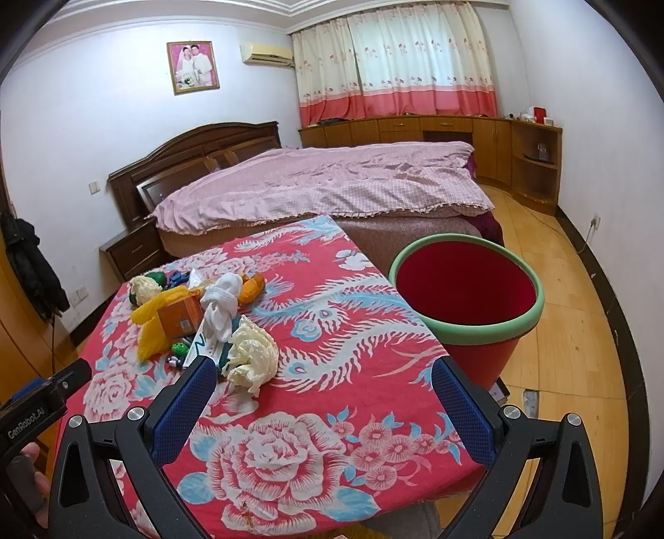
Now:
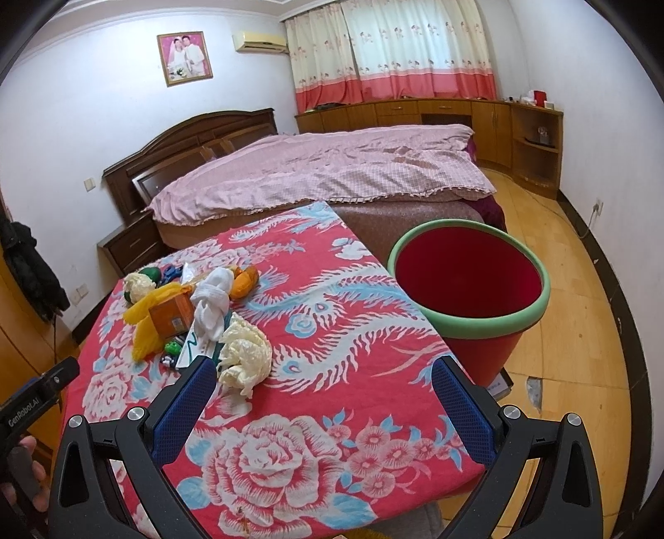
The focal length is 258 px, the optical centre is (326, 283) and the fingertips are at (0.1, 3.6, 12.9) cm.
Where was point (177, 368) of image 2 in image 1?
[183, 368]
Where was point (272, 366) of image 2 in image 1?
[279, 367]
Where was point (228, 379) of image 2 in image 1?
[237, 378]
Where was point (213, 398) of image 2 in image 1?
[217, 397]
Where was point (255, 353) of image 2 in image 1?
[264, 353]
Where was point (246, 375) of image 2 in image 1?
[254, 373]
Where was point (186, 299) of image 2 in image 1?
[194, 302]
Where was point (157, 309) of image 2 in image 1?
[166, 311]
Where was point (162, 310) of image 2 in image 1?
[170, 312]
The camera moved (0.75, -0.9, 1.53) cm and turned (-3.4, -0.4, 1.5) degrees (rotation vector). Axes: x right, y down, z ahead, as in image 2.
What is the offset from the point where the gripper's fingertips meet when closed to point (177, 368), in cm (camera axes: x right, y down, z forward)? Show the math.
Same point in image 1: (183, 368)
Lens distortion: too large to triangulate
Estimated depth ≈ 22.8 cm
Right of the camera ≈ -15.8 cm
Down from the camera ≈ 9.0 cm
Offset = (right, down, depth) - fingertips = (-15.8, 9.0, 22.8) - (0.1, 3.6, 12.9) = (-15.9, 5.4, 9.9) cm
Between the fingers? no
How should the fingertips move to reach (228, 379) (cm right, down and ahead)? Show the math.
Same point in image 1: (237, 378)
Lens distortion: too large to triangulate
Estimated depth ≈ 19.9 cm
Right of the camera ≈ -8.4 cm
Down from the camera ≈ 8.3 cm
Offset = (right, down, depth) - fingertips = (-8.4, 8.3, 19.9) - (0.1, 3.6, 12.9) = (-8.5, 4.7, 7.0) cm
Between the fingers? no
